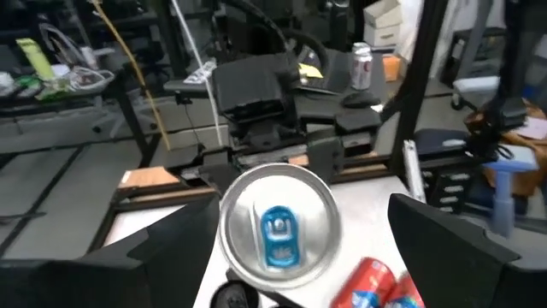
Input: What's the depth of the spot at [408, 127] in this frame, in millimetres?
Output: It's 631 mm away.
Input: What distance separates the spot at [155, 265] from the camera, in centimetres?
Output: 6.2 cm.
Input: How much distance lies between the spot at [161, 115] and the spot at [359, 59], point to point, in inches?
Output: About 94.9 in apart.
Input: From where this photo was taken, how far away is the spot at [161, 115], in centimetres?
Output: I'd estimate 285.6 cm.
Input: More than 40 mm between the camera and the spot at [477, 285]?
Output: yes
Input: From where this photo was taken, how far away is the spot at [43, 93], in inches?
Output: Roughly 62.4 in from the viewpoint.
